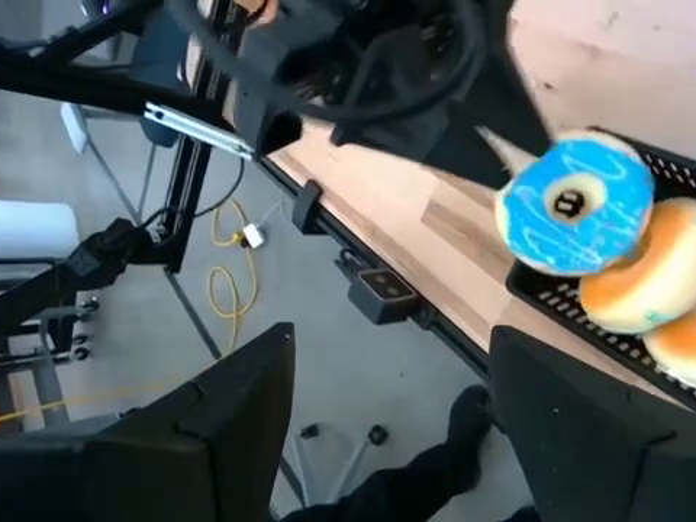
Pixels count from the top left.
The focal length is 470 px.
[request] Work out the vector from the gripper's fingertips to the donut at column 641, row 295, giving x, y, z in inches along the camera axes x right, y down, z forward.
[reply] 5.4, -0.1, 4.9
